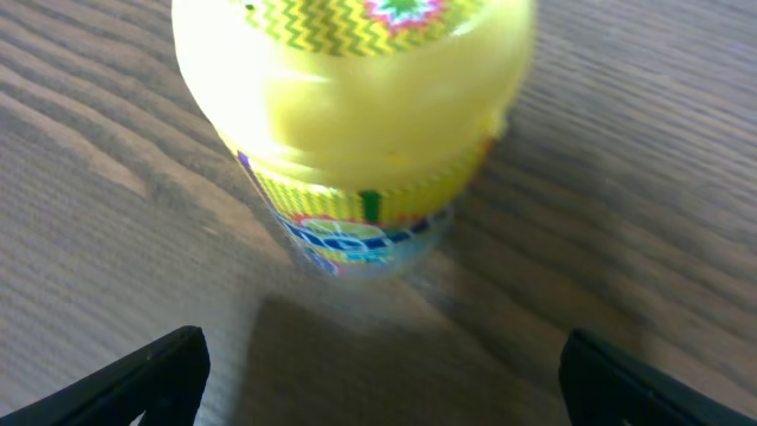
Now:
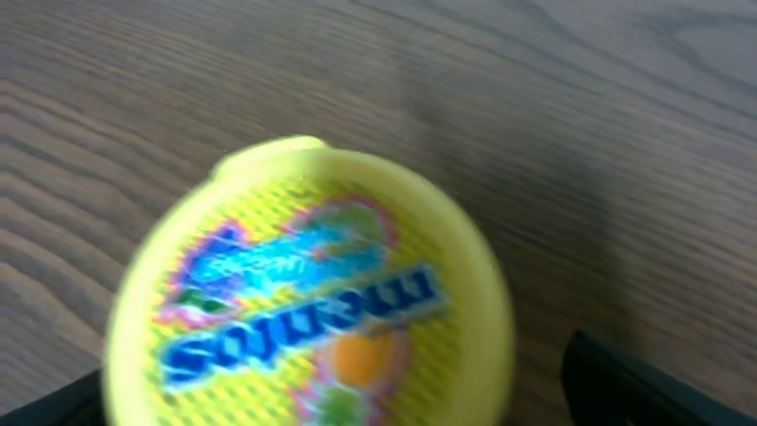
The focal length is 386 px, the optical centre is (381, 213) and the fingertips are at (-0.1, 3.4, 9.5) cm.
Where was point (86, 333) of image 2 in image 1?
[121, 170]
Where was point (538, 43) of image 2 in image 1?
out of view
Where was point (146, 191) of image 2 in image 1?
[171, 52]
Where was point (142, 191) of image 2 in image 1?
[168, 52]
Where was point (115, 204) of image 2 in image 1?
[141, 63]
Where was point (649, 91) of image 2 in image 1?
out of view
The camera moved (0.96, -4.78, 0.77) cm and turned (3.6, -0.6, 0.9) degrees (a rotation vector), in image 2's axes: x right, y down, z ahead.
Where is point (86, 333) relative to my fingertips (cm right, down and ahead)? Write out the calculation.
In image 1: (121, 170)
Lens distortion: small
Corrected for the turn = (121, 170) rotated by (-3.6, 0.6, -0.9) degrees = (128, 199)
Disparity in y = 199 - 333 = -134 px
Pixels from centre = 199 - 213 = -14 px
Depth = (focal length × move down - pixels from centre × move ahead) / disparity = (386 × (-4.78) - (-14) × 0.77) / (-134) = (-1845.08 - (-10.78)) / (-134) = -1834.3 / (-134) = 13.7 cm
Right of the camera = (x - centre x) × depth / focal length = (86 - 381) × 13.7 / 386 = -10.5 cm
Down from the camera = (y - centre y) × depth / focal length = (333 - 213) × 13.7 / 386 = 4.3 cm
Offset = (right, down, depth) - fingertips = (-10.5, 4.3, 13.7) - (-0.1, 3.4, 9.5) = (-10.4, 0.9, 4.2) cm
Is that point where the fingertips would close? no
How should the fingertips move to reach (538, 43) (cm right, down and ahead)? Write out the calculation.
In image 1: out of view, so can't triangulate
Depth ≈ 20.0 cm
Right of the camera = (x - centre x) × depth / focal length = (538 - 381) × 20.0 / 386 = 8.1 cm
Down from the camera = (y - centre y) × depth / focal length = (43 - 213) × 20.0 / 386 = -8.8 cm
Offset = (right, down, depth) - fingertips = (8.1, -8.8, 20.0) - (-0.1, 3.4, 9.5) = (8.2, -12.2, 10.5) cm
Is that point where the fingertips would close? no
